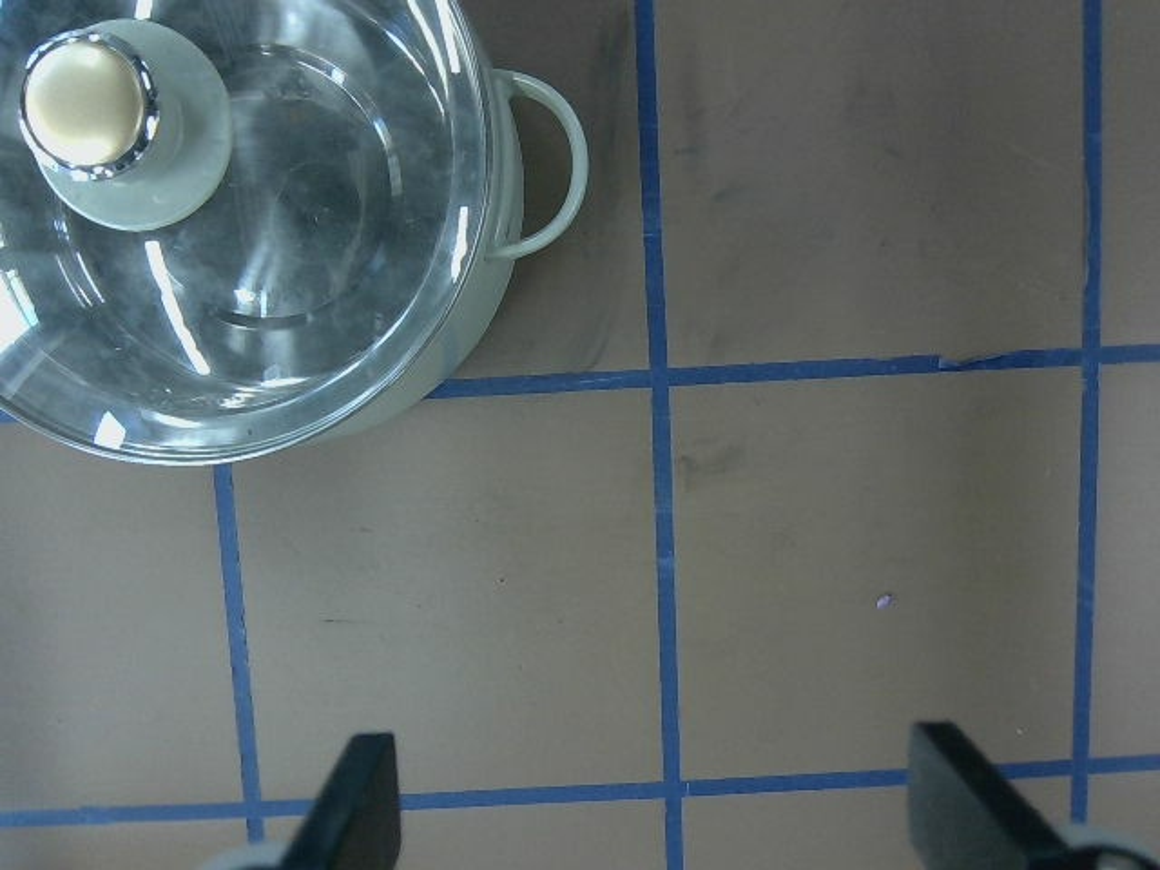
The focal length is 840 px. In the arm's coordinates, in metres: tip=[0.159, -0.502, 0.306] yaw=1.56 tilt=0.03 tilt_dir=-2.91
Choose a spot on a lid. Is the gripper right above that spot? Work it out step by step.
Lid: at (267, 254)
Spot straight below the gripper: (612, 506)
Offset right in the image ≈ -0.156 m
Offset up in the image ≈ 0.128 m
Image right, in the arm's axes = (cos(yaw), sin(yaw)) = (cos(1.56), sin(1.56)) = (0.011, 1.000)
Image up, in the arm's axes = (-sin(yaw), cos(yaw)) = (-1.000, 0.011)
Move = offset right × image right + offset up × image up = -0.156 × (0.011, 1.000) + 0.128 × (-1.000, 0.011) = (-0.130, -0.155) m
New position = tip + move = (0.159, -0.502) + (-0.130, -0.155) = (0.029, -0.657) m
Distance to move = √((-0.130)² + (-0.155)²) = 0.202 m
Lined up (within 0.02 m)? 0.202 ≥ 0.02, so no
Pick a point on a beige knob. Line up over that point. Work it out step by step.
Beige knob: at (82, 89)
Spot straight below the gripper: (612, 506)
Offset right in the image ≈ -0.163 m
Offset up in the image ≈ 0.159 m
Image right, in the arm's axes = (cos(yaw), sin(yaw)) = (cos(1.56), sin(1.56)) = (0.011, 1.000)
Image up, in the arm's axes = (-sin(yaw), cos(yaw)) = (-1.000, 0.011)
Move = offset right × image right + offset up × image up = -0.163 × (0.011, 1.000) + 0.159 × (-1.000, 0.011) = (-0.161, -0.161) m
New position = tip + move = (0.159, -0.502) + (-0.161, -0.161) = (-0.002, -0.663) m
Distance to move = √((-0.161)² + (-0.161)²) = 0.228 m
Lined up to begin with (within 0.02 m)? 0.228 ≥ 0.02, so no
